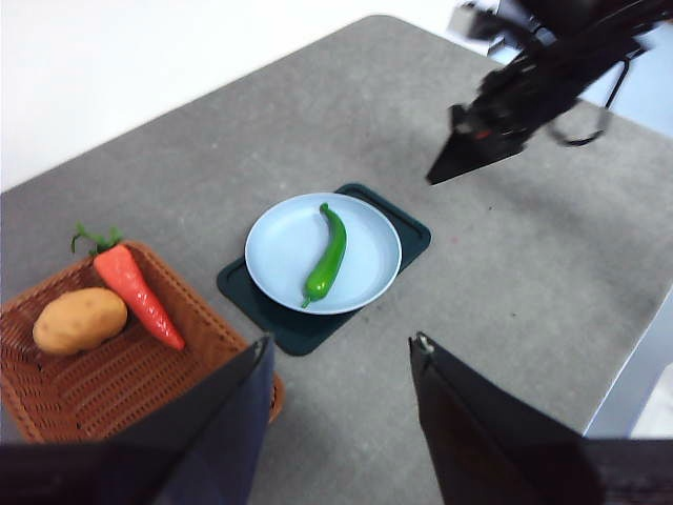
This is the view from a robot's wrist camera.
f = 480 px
For the fingertips to be even with the dark green tray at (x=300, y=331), the arm must advance 382 millimetres.
I need to move sideways to line up with the dark green tray, and the move is 52 millimetres to the left.
